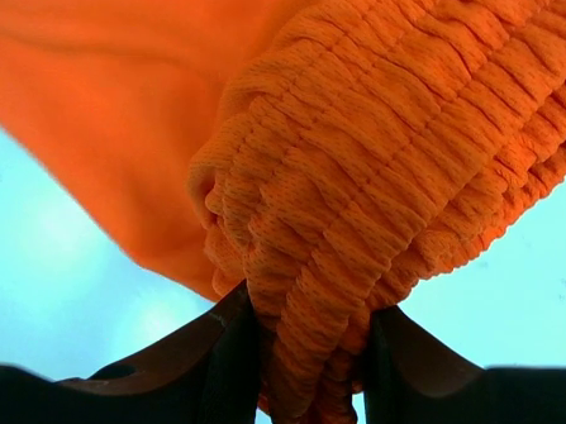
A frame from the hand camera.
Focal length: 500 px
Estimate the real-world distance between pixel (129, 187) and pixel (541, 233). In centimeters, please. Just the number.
27.6
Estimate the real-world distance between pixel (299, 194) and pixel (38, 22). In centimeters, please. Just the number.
17.0
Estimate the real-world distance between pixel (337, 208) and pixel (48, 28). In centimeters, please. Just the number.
17.6
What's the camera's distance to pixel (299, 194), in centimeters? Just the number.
10.5
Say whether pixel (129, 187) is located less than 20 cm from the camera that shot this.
no
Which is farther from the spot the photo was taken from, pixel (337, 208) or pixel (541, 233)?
pixel (541, 233)
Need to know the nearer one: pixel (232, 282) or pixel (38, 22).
pixel (232, 282)
